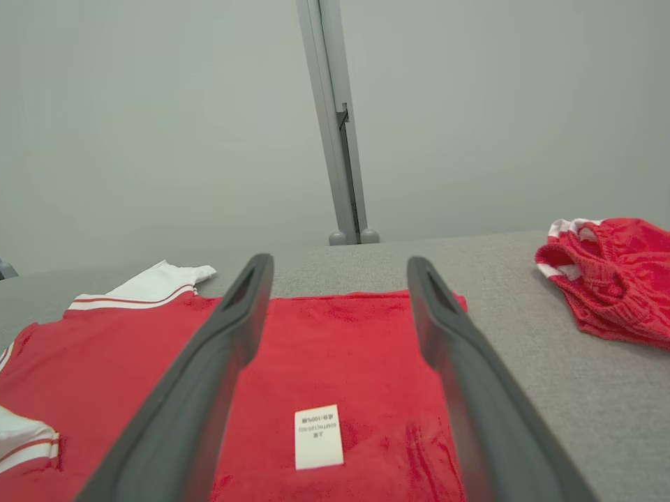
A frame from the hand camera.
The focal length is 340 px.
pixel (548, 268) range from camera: 304 mm
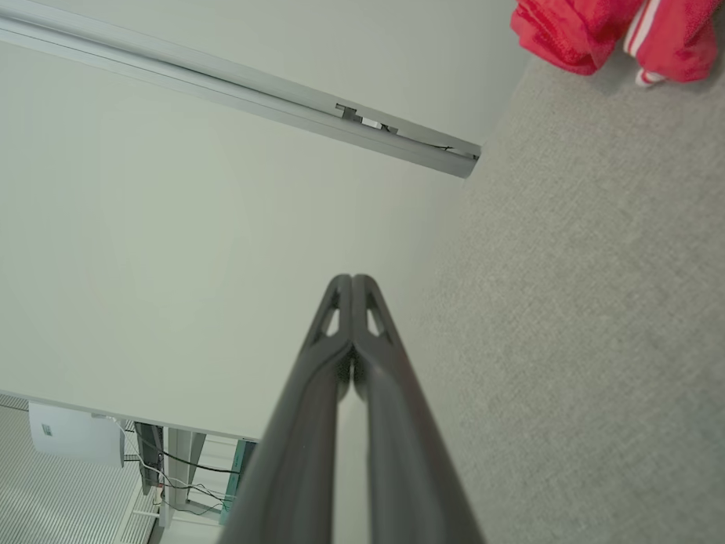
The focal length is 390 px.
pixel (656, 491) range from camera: 140 mm
